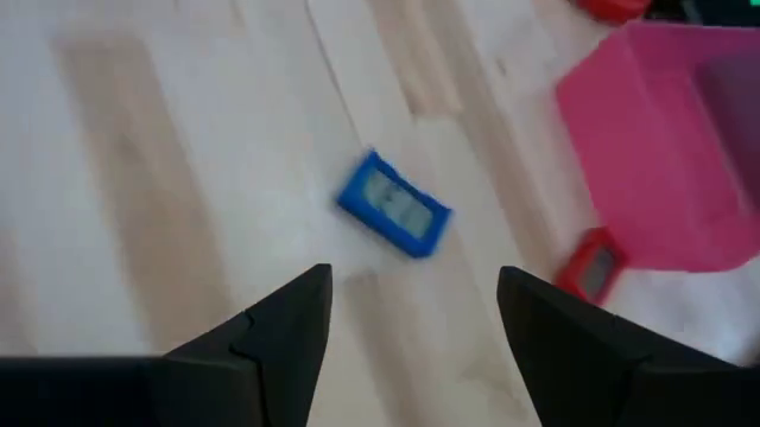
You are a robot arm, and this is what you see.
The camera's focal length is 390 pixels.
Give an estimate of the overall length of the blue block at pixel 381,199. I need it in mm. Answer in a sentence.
From one end to the other, the blue block at pixel 381,199 is roughly 60mm.
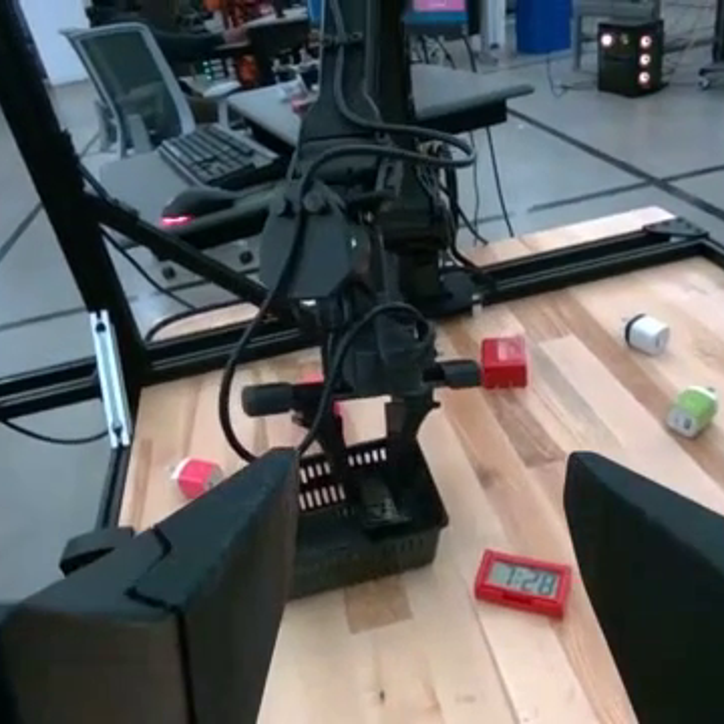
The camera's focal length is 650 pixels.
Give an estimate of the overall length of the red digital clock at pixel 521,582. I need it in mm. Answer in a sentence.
From one end to the other, the red digital clock at pixel 521,582 is roughly 63mm.
